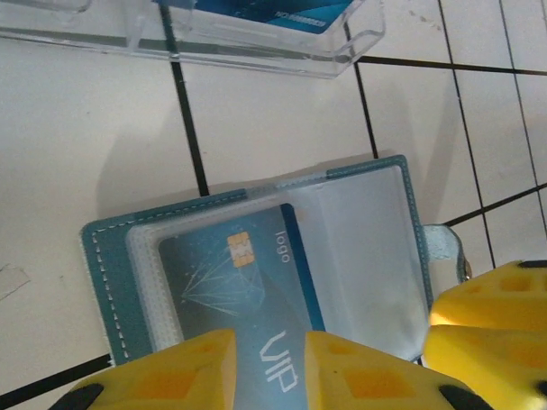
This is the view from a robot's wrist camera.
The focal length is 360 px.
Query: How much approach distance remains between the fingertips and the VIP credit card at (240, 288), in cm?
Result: 3.0 cm
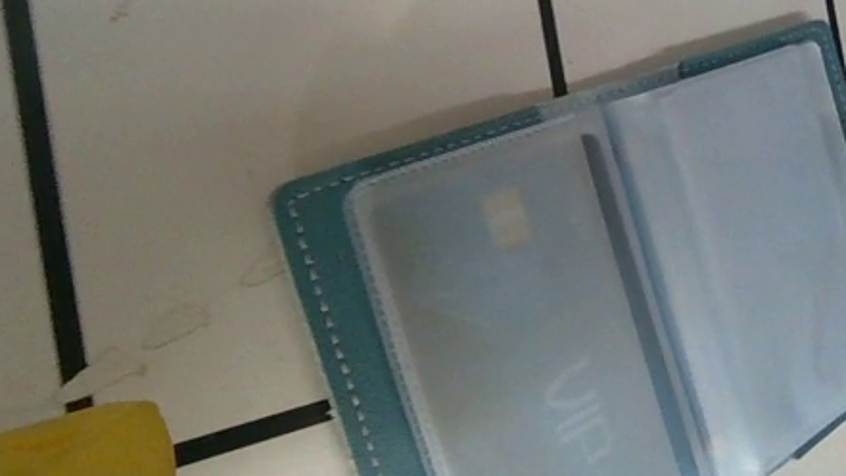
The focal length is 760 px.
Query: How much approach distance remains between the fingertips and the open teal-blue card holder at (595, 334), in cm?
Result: 5.7 cm
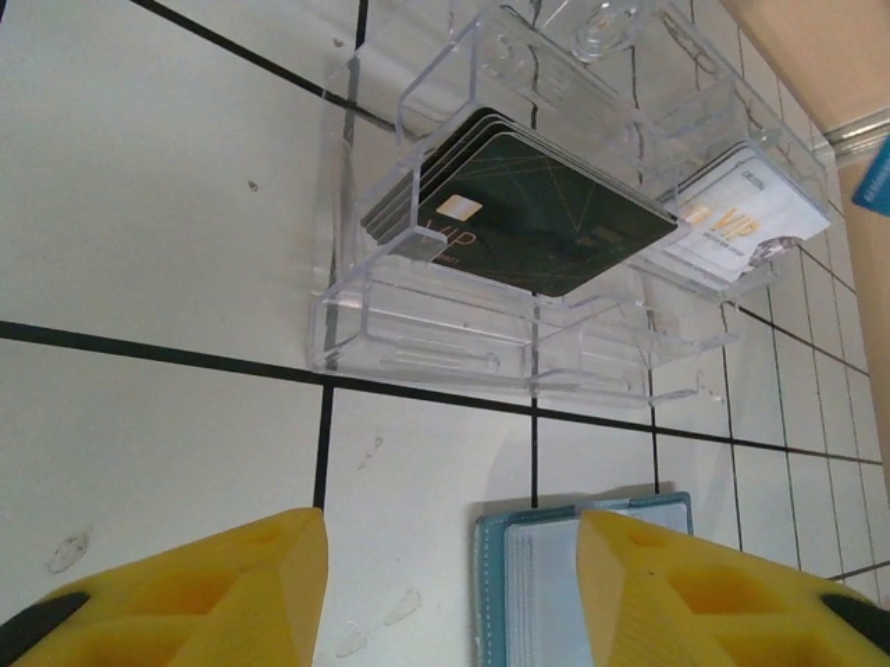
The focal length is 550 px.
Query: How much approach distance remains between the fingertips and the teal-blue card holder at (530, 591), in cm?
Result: 7.1 cm
